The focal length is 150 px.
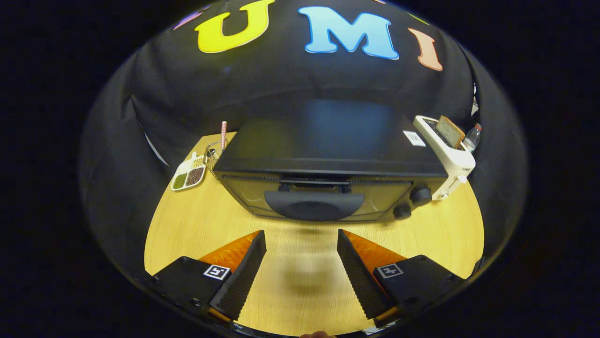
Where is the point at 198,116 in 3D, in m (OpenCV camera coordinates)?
(-0.483, -0.284, 0.514)

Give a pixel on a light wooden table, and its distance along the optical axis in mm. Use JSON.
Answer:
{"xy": [422, 234], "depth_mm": 226}

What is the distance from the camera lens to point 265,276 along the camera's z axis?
0.641 ft

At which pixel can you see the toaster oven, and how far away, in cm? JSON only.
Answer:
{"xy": [323, 173], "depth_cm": 15.2}

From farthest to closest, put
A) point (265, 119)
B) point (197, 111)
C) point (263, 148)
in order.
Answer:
point (197, 111)
point (265, 119)
point (263, 148)

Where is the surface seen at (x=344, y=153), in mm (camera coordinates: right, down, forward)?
(46, -23, 168)

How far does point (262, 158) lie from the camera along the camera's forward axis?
6.83 inches

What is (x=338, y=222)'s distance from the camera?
0.934 ft

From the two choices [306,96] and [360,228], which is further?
[306,96]

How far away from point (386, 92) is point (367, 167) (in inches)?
21.59

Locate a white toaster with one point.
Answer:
(450,157)

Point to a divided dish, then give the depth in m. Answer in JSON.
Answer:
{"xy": [188, 176], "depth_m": 0.403}

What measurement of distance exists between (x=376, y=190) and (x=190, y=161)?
611 mm

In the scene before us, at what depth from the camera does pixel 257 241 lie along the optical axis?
120 millimetres

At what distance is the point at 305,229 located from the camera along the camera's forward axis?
0.918 ft

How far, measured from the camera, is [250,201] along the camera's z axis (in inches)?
9.01

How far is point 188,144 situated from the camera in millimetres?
544

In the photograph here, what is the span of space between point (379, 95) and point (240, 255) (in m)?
0.675

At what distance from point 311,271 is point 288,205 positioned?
0.164 m

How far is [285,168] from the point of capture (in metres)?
0.159

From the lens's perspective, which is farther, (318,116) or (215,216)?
(215,216)
